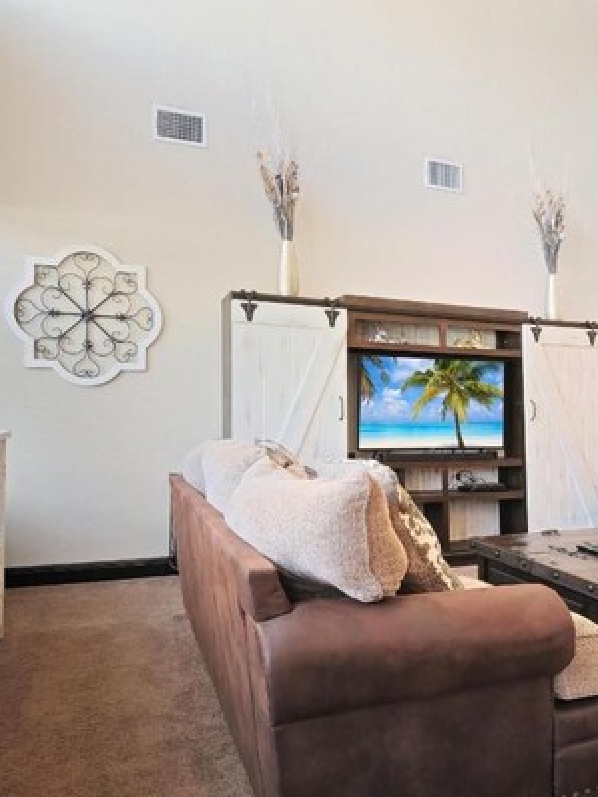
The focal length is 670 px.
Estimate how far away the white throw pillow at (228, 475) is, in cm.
231.4
